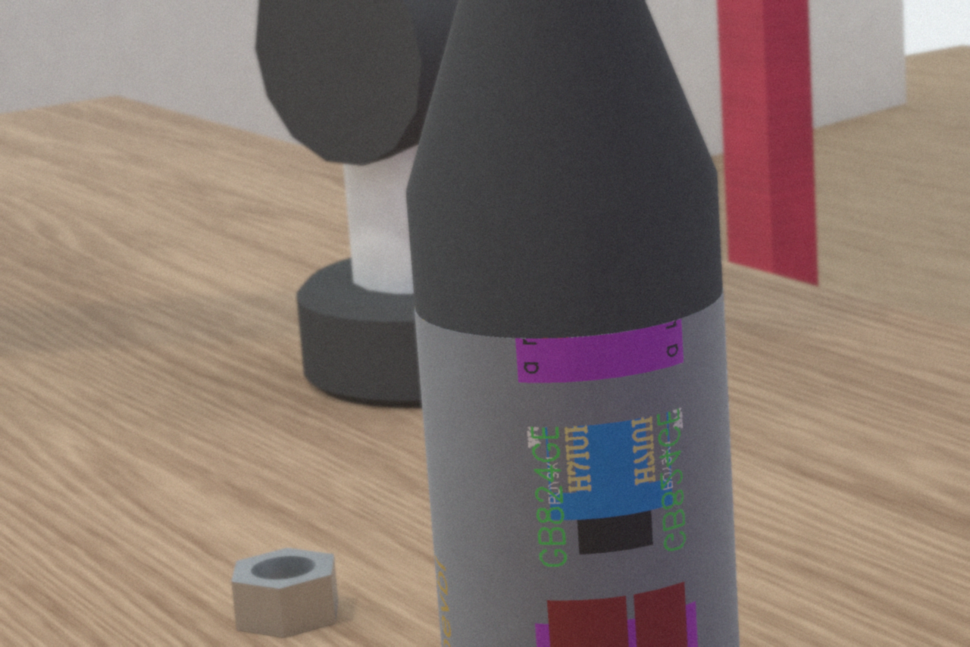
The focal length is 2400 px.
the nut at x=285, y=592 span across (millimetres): 27
